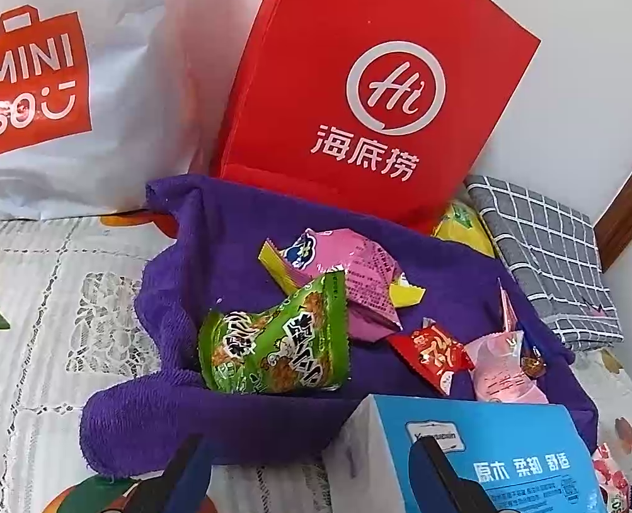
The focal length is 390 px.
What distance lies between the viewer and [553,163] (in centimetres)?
51.0

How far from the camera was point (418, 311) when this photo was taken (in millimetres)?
319

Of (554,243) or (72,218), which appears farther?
(554,243)

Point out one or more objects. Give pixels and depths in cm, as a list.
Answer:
- small red packet (433, 351): 24.4 cm
- white MINISO bag (40, 71): 18.3 cm
- purple towel (216, 222): 29.2 cm
- blue tissue pack (520, 465): 14.1 cm
- grey checked cloth (547, 247): 48.2 cm
- green snack bag (279, 345): 17.0 cm

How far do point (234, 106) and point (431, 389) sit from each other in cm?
26.5

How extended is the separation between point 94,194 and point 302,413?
0.735 ft

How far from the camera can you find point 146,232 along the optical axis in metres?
0.28

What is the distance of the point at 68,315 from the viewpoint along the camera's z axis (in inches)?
7.43

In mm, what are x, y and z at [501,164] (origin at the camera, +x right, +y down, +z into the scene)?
(256, -141, 493)

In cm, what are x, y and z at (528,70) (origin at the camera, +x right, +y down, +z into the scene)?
(26.5, -25.5, 40.4)

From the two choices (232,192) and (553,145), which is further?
(553,145)

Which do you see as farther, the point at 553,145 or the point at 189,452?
the point at 553,145

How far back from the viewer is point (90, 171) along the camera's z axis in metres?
0.24

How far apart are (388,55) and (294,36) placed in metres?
0.07

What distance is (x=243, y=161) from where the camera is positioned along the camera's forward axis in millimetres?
311

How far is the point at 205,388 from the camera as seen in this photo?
149mm

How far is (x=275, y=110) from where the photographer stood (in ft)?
0.94

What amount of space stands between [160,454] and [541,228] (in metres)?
0.54
